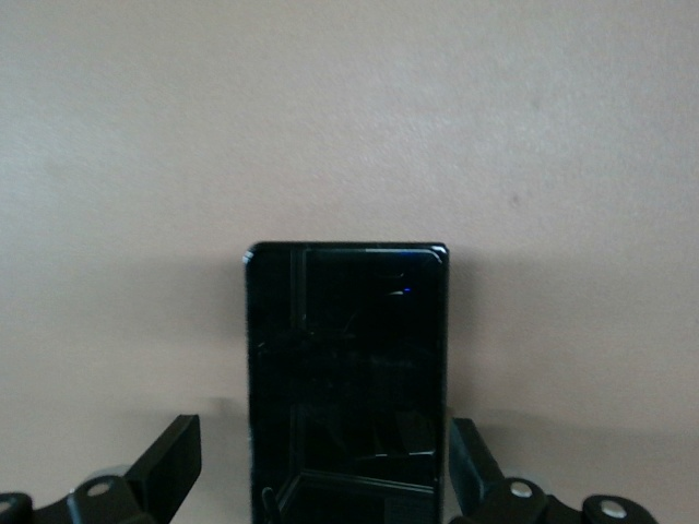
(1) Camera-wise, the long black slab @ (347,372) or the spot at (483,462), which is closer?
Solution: The spot at (483,462)
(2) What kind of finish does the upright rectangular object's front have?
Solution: Glossy, with reflections
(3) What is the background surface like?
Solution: A plain, pale beige-pink surface
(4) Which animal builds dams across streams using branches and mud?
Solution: The beaver builds dams from branches and mud.
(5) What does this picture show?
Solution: A shiny black rectangular object, resembling a smartphone, sits between two dark gripper fingers against a plain pale background.
